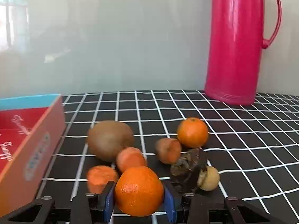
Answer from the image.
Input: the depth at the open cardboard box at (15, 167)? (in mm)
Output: I'd say 143 millimetres.
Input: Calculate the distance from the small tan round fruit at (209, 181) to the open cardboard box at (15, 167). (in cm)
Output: That's roughly 17.9 centimetres.
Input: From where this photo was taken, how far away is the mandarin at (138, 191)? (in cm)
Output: It's 12.0 centimetres away.
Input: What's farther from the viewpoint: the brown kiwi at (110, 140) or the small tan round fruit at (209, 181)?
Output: The brown kiwi is further.
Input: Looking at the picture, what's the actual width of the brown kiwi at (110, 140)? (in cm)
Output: Close to 5.1 centimetres.
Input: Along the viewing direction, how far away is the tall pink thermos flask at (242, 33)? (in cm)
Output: I'd estimate 33.0 centimetres.
